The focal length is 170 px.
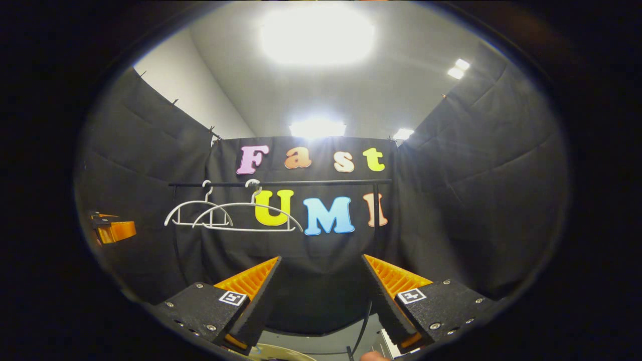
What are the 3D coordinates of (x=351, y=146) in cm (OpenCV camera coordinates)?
(26.7, -39.0, 141.6)

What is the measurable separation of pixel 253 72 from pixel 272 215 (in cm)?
227.3

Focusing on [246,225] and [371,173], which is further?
[371,173]

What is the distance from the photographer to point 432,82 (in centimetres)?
166.8

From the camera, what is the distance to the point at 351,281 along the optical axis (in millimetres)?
910

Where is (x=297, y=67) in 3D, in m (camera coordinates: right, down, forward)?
(-0.343, -1.866, 1.674)

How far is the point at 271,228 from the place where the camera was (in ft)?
3.45

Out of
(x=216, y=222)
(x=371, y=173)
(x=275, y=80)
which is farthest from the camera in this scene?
(x=275, y=80)

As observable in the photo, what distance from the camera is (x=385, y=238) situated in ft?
3.53

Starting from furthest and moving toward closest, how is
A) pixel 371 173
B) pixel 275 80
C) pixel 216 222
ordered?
pixel 275 80
pixel 371 173
pixel 216 222

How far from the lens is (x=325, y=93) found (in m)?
2.27

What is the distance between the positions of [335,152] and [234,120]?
7.722 feet

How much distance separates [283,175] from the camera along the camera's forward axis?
123.6cm

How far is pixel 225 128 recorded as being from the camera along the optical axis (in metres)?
2.30

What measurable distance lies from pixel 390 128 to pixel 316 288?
11.765ft

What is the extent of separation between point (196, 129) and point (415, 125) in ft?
12.79

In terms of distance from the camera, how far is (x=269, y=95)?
2216mm

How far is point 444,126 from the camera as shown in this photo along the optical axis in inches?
25.70

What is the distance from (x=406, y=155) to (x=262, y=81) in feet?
7.62

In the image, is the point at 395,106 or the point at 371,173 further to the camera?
the point at 395,106

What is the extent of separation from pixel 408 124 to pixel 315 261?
350.5 cm

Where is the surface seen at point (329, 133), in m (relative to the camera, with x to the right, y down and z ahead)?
(0.142, -1.141, 3.017)
